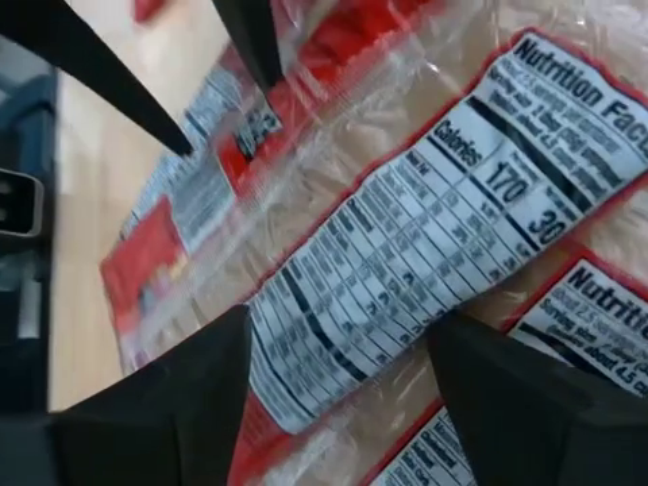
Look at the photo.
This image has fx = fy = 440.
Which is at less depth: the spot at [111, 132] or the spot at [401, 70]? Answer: The spot at [401, 70].
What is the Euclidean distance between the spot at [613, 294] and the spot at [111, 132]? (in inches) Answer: 9.9 inches.
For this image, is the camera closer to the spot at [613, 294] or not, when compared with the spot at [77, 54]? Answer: Yes.
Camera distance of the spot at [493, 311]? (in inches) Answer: 4.0 inches.
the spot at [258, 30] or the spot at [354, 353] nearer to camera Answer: The spot at [354, 353].
